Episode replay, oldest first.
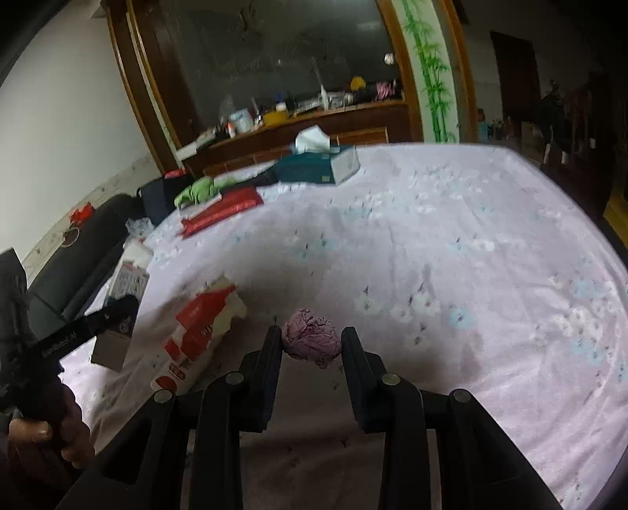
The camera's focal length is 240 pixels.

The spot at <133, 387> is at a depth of 180 millimetres.
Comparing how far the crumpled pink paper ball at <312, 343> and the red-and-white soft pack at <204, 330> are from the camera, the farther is the red-and-white soft pack.
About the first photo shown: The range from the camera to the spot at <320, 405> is 141 millimetres.
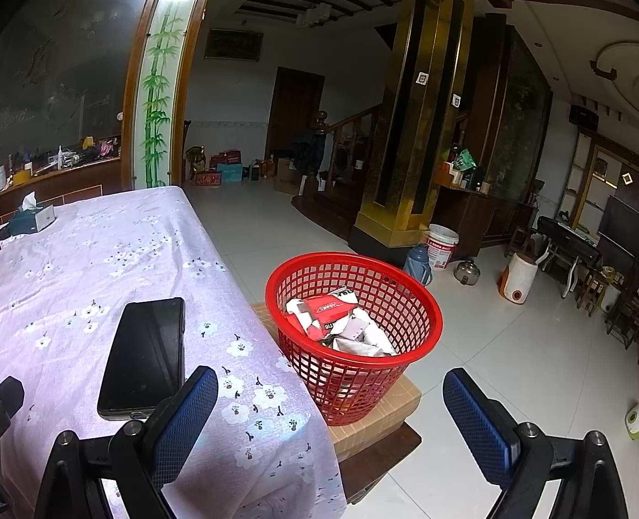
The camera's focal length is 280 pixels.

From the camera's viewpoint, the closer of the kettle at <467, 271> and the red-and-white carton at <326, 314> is the red-and-white carton.
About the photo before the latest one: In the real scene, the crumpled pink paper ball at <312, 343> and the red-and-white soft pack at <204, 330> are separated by 105 millimetres, point to point.
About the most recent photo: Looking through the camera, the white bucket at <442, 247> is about 2189 millimetres away.
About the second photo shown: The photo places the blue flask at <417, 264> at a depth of 1712 millimetres.
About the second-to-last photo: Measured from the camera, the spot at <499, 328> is 135 millimetres away.
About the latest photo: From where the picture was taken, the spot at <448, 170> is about 1937 millimetres away.
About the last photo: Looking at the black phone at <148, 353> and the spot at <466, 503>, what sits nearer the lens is the black phone at <148, 353>.
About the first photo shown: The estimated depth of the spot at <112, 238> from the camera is 962 millimetres.
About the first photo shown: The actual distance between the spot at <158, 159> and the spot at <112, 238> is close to 612 millimetres.
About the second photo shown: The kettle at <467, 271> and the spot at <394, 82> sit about 1662 millimetres from each other.
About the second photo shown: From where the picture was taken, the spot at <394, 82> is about 1731 millimetres away.
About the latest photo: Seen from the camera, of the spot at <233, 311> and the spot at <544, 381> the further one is the spot at <544, 381>.
